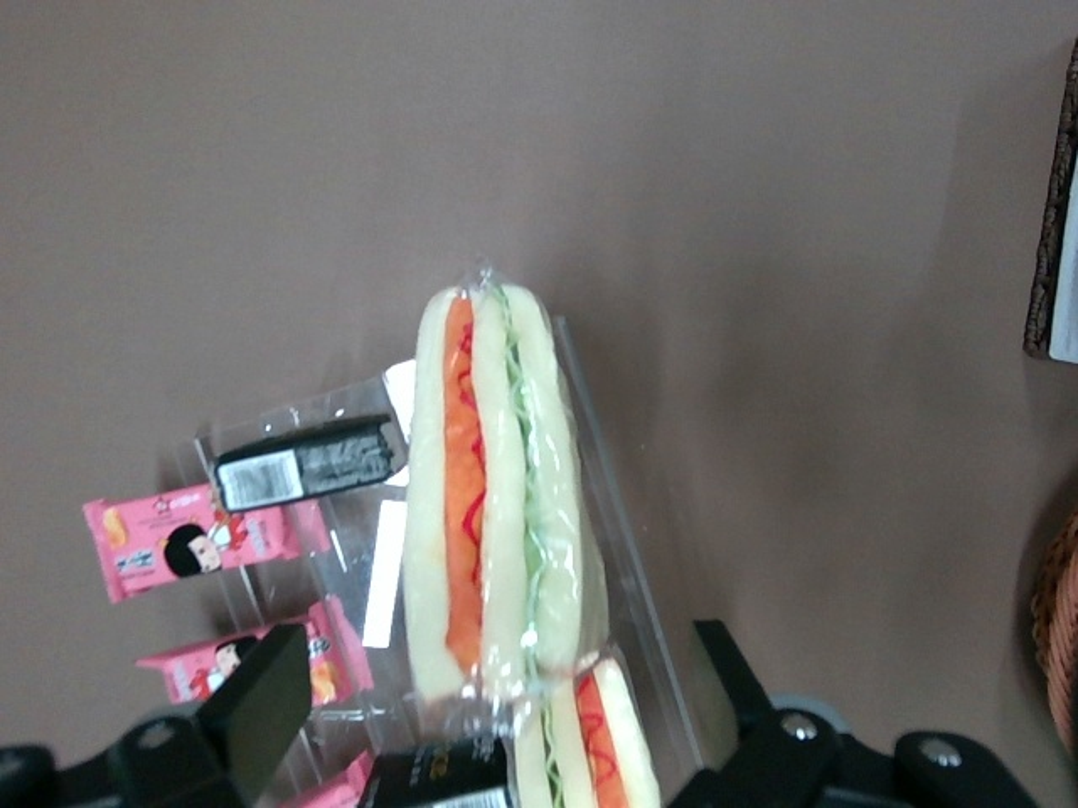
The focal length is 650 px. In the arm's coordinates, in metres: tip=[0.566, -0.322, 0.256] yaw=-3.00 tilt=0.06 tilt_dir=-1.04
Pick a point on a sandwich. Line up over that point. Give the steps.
Sandwich: pixel (496, 522)
Spot straight below the gripper: (523, 547)
Error right in the picture ≈ -0.009 m
Error up in the picture ≈ 0.008 m
Picture right, in the arm's axes = (cos(yaw), sin(yaw)) = (cos(-3.00), sin(-3.00)) = (-0.990, -0.141)
Picture up, in the arm's axes = (-sin(yaw), cos(yaw)) = (0.141, -0.990)
Move = error right · picture right + error up · picture up = -0.009 · (-0.990, -0.141) + 0.008 · (0.141, -0.990) = (0.010, -0.007) m
Target = tip + move = (0.566, -0.322) + (0.010, -0.007) = (0.576, -0.329) m
Length of the move = √(0.010² + (-0.007)²) = 0.012 m
Lined up before the move (within 0.02 m)? 0.012 < 0.02, so yes
